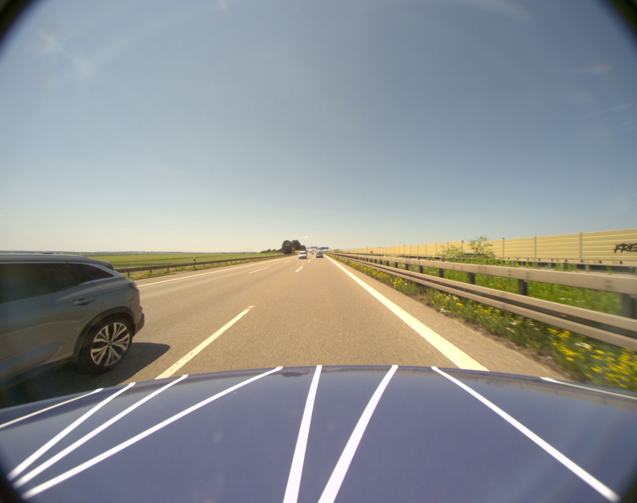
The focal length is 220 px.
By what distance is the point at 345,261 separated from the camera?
25.9 m

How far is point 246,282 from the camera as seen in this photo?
12.9 meters

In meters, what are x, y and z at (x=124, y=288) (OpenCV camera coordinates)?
(-3.10, 0.55, 3.57)

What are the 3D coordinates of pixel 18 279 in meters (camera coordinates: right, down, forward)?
(-3.20, 0.27, 2.38)

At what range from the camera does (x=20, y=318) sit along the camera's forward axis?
7.32 ft

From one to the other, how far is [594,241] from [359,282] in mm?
28494

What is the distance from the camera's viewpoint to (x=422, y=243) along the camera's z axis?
61.7 metres

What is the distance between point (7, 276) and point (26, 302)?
31cm

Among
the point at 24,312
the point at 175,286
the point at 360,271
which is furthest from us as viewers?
the point at 360,271

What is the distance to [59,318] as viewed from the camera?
2548 mm

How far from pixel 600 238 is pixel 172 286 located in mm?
37695

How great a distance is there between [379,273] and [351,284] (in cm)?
173

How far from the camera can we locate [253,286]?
11511 millimetres

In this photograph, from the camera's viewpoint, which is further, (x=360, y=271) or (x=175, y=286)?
(x=360, y=271)

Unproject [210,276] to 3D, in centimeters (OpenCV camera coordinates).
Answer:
(-838, 172, 1712)

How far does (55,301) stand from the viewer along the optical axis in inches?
109

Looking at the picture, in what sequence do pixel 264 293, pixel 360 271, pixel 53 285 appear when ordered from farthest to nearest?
pixel 360 271, pixel 264 293, pixel 53 285

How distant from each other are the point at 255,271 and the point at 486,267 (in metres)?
16.8

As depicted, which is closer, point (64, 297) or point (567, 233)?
point (64, 297)

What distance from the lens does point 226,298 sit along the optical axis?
855 centimetres

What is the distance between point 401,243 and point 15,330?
3208 inches

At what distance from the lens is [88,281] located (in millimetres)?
2949

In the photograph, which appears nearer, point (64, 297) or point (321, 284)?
point (64, 297)
